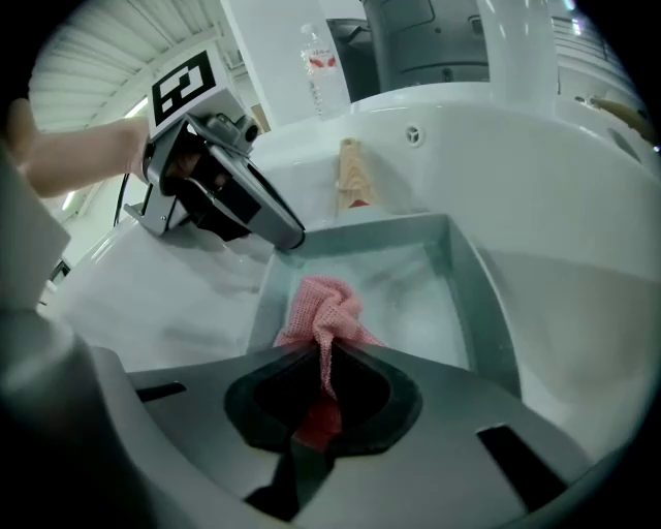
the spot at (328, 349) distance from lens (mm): 99
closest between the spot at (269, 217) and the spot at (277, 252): spot at (269, 217)
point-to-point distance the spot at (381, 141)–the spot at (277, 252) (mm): 195
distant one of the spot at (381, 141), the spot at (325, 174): spot at (325, 174)
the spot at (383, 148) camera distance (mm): 174
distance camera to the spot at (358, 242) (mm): 147
